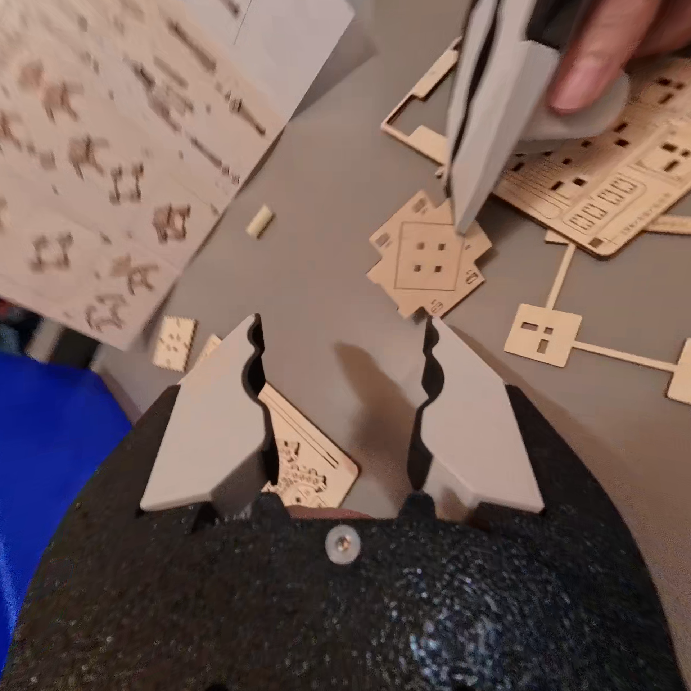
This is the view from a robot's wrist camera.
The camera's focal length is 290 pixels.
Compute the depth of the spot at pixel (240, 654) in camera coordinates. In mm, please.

39

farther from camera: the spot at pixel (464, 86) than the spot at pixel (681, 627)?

Yes.

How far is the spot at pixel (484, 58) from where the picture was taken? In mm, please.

128

